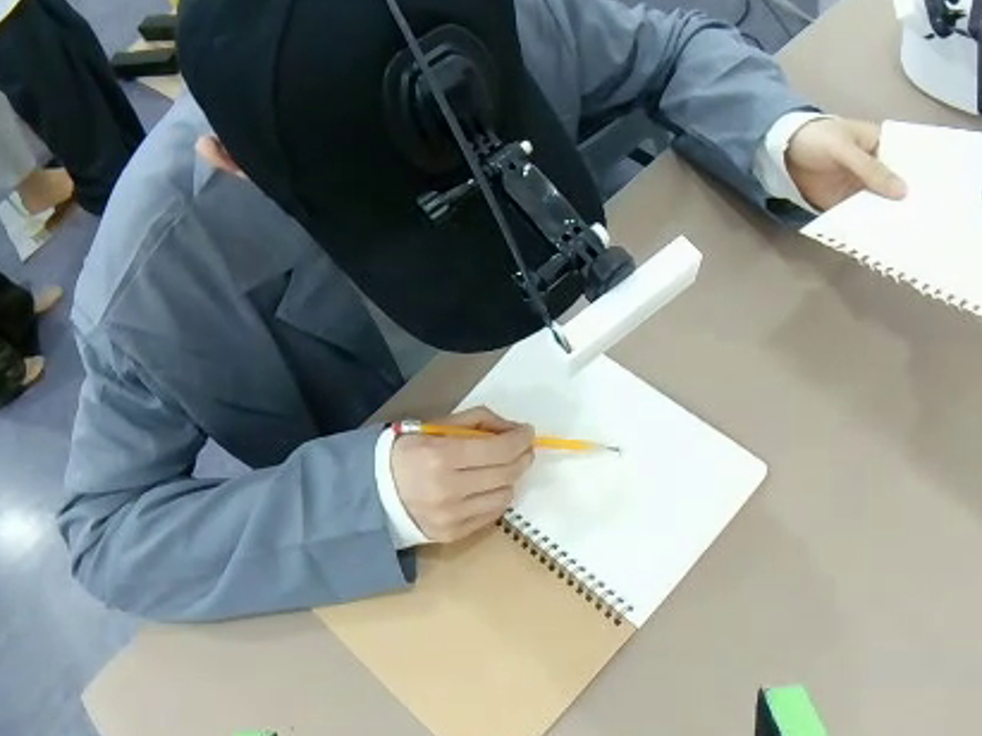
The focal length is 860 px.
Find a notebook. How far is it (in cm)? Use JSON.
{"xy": [519, 612], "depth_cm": 56.8}
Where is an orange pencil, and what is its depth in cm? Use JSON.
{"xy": [550, 445], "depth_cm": 60.0}
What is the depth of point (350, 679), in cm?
58.2
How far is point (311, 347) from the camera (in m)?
0.659
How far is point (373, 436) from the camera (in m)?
0.564
